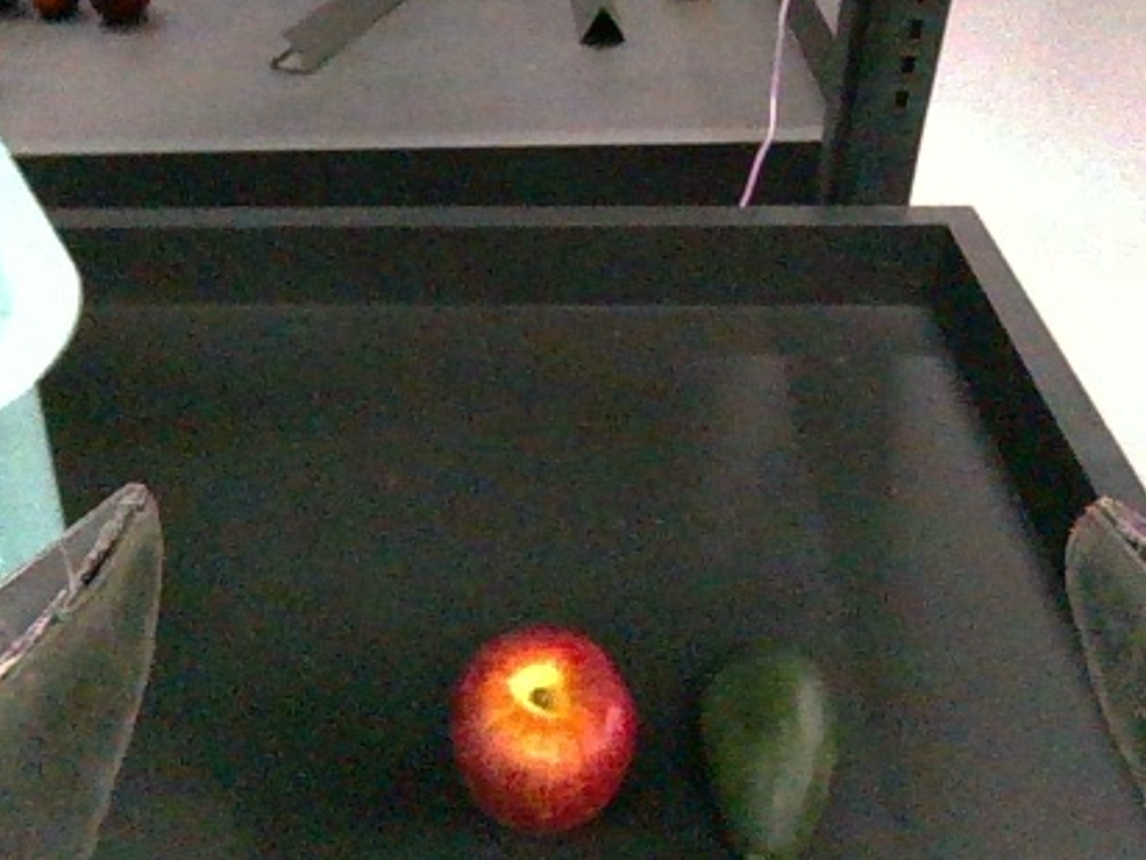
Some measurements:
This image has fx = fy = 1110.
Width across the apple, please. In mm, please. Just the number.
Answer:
78
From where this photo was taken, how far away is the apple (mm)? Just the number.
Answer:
455
